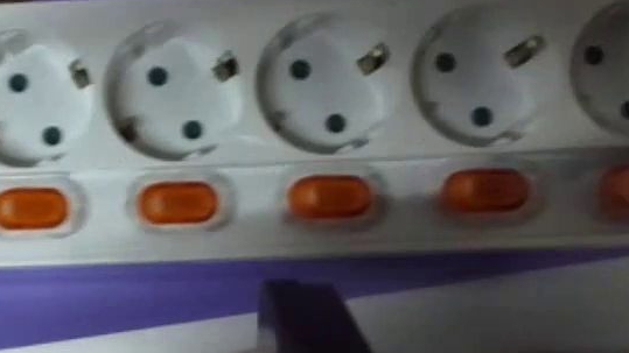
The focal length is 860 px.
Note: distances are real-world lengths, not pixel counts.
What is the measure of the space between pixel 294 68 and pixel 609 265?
118 mm

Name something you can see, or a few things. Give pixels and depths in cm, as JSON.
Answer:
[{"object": "white power strip", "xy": [98, 177], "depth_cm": 23.3}]

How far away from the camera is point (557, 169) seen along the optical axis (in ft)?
0.822

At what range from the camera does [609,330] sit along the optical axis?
287mm

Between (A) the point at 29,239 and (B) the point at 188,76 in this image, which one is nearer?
(A) the point at 29,239

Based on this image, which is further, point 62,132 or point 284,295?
point 62,132

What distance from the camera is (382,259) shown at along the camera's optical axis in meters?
0.275

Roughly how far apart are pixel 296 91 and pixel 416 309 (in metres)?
0.080

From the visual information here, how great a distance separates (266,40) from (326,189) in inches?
1.73

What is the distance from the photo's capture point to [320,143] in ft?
0.839

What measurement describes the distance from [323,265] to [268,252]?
0.038m

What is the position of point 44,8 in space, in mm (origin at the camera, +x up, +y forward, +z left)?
(47, 232, 74)

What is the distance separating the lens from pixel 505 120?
0.865ft

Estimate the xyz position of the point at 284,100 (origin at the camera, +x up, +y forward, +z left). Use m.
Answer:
(0.022, 0.256, 0.009)

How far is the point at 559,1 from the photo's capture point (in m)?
0.251

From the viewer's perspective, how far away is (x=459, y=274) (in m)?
0.280

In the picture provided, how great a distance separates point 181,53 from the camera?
252 millimetres

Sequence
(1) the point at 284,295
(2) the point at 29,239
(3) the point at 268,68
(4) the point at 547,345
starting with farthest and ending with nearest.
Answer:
(4) the point at 547,345, (3) the point at 268,68, (2) the point at 29,239, (1) the point at 284,295
